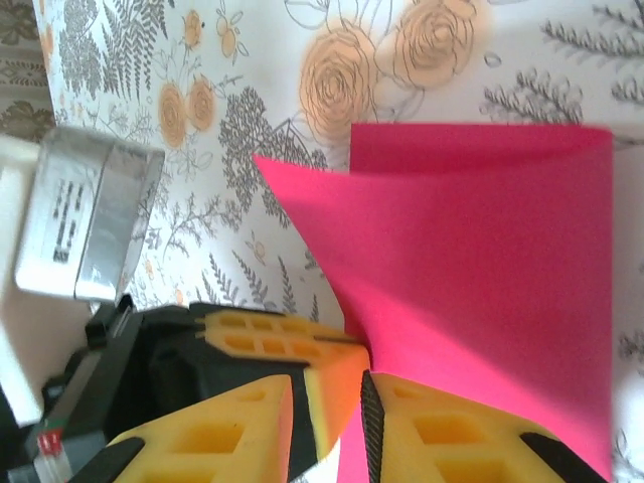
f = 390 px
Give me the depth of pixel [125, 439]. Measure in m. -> 0.062 m
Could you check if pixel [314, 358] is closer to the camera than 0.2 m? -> yep
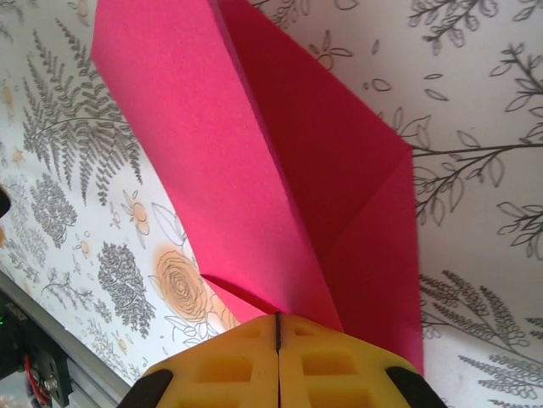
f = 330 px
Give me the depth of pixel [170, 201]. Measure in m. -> 0.154 m
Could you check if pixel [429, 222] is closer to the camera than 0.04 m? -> nope
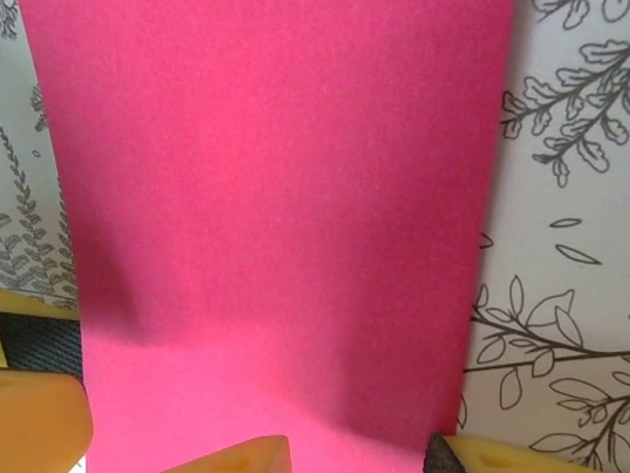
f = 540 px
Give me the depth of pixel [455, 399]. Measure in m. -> 0.084 m
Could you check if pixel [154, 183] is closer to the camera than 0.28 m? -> yep
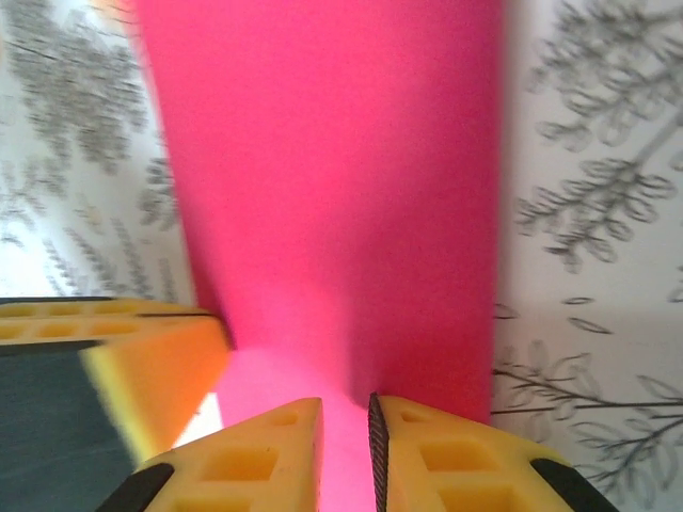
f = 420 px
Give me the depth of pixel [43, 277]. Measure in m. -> 0.210 m
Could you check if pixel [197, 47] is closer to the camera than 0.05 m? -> nope
